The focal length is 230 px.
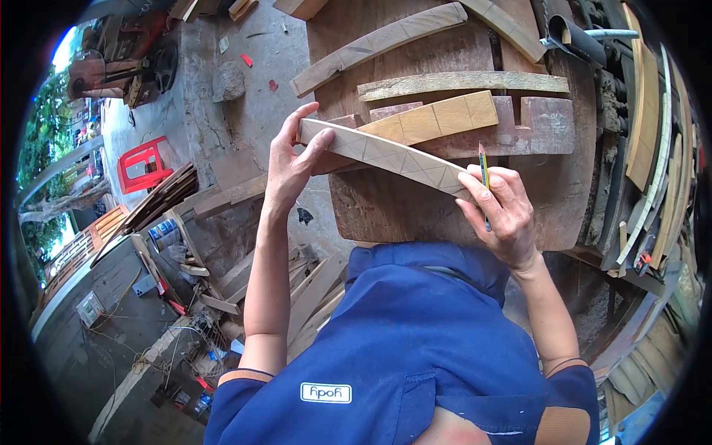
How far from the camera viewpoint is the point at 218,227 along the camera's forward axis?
1461 millimetres

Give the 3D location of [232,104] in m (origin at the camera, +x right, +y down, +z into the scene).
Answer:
(-0.957, -0.885, 1.301)

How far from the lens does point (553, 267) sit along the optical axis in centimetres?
112.2

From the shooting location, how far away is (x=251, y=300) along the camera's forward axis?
0.289 m

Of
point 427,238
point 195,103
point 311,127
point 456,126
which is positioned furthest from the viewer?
point 195,103

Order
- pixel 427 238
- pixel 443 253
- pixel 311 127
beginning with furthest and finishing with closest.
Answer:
pixel 427 238
pixel 443 253
pixel 311 127

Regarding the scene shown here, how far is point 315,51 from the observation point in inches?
11.35

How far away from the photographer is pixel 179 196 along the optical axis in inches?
43.28

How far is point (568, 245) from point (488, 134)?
27.0 cm

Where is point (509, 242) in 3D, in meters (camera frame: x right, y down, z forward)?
(0.162, 0.019, 0.215)

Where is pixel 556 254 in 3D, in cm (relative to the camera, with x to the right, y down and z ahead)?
(127.1, 20.0, 109.0)

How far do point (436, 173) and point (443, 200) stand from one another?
0.311ft

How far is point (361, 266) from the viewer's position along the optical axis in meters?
0.385

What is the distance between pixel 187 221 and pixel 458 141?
162.9cm

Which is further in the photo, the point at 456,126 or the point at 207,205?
the point at 207,205

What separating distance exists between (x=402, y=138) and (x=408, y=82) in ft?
0.280

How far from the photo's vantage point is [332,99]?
0.323 meters

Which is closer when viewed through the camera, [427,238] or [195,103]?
[427,238]

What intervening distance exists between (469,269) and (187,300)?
1.381m

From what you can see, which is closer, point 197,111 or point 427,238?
point 427,238

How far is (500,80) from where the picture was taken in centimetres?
21.5

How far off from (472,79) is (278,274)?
1.240ft

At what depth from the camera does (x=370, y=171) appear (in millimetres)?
364
